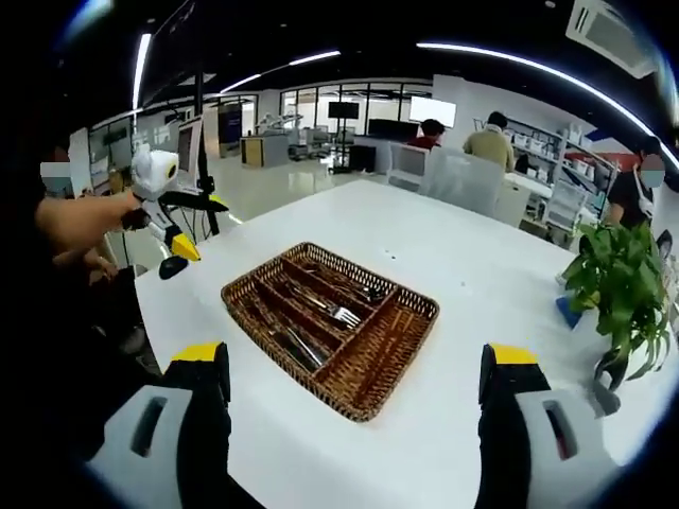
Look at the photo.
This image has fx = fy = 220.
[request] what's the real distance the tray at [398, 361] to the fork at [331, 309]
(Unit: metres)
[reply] About 0.16m.
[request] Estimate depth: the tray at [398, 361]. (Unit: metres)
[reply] About 0.33m.
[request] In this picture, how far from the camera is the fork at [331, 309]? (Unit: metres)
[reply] About 0.42m.
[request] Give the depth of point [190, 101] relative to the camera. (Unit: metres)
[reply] About 4.16m.
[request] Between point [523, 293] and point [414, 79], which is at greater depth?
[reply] Point [414, 79].
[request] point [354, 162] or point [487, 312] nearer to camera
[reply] Point [487, 312].
